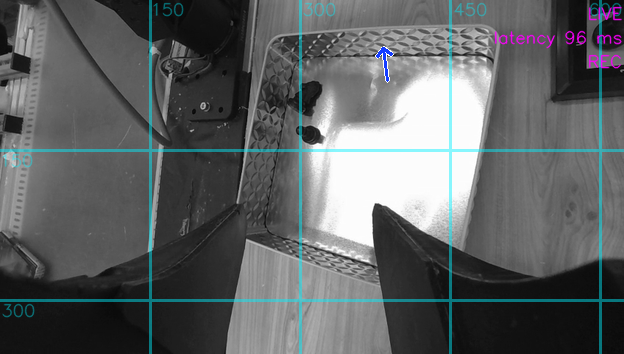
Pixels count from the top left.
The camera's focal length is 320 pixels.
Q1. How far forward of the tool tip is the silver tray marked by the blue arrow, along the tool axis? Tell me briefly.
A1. Close to 15.4 centimetres.

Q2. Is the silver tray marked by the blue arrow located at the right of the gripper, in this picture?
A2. Yes.

